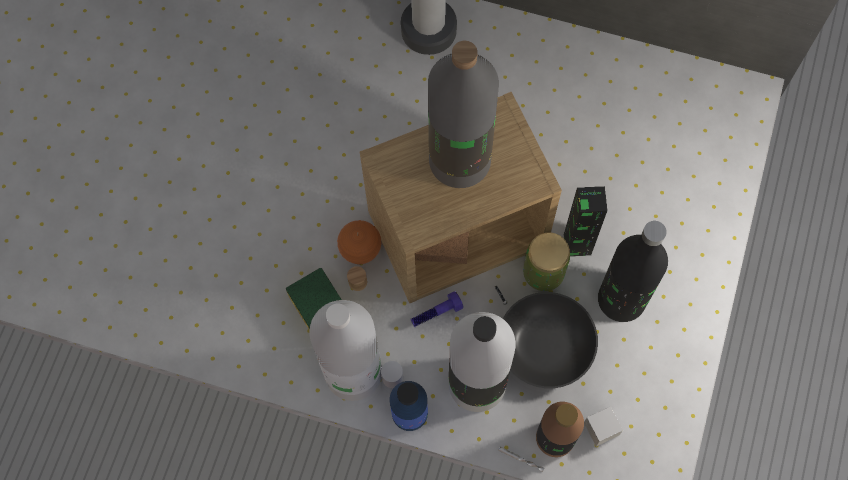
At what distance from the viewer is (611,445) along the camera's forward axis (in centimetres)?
178.8

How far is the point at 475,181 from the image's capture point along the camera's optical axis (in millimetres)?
1672

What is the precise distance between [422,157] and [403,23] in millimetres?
389

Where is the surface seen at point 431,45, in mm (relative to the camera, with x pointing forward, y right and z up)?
(1987, 12, 323)

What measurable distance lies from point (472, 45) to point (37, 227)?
0.872 meters

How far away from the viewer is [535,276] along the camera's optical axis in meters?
1.816

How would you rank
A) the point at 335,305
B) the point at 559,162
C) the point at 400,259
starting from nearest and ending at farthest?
the point at 335,305, the point at 400,259, the point at 559,162

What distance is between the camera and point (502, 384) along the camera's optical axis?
5.559 feet

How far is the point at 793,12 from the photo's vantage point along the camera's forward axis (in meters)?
1.817

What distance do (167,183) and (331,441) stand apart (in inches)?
28.53

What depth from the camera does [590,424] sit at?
69.28 inches

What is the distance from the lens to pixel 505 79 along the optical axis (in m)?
2.000

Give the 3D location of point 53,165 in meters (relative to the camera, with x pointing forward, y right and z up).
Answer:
(1.955, -0.605, 0.122)

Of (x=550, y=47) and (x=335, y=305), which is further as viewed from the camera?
(x=550, y=47)

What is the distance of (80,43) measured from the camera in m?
2.032

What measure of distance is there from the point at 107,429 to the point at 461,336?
3.691ft

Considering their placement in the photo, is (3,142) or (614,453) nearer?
(614,453)
